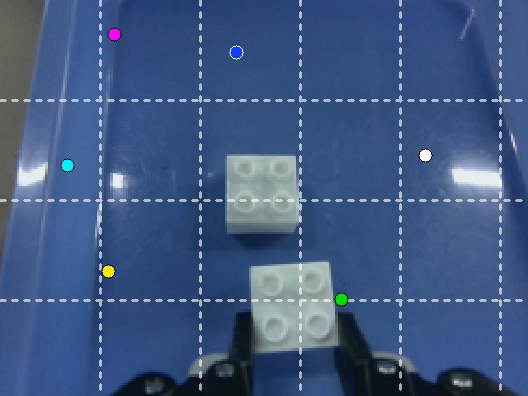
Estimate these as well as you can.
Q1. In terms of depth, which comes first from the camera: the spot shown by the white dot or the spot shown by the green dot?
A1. spot shown by the green dot

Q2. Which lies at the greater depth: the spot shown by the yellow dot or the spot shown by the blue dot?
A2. spot shown by the blue dot

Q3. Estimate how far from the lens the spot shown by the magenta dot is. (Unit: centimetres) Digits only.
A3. 21.4

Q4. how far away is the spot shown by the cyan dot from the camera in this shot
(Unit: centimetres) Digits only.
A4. 16.8

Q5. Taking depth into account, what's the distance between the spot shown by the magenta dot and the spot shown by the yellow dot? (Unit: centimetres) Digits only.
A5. 13.2

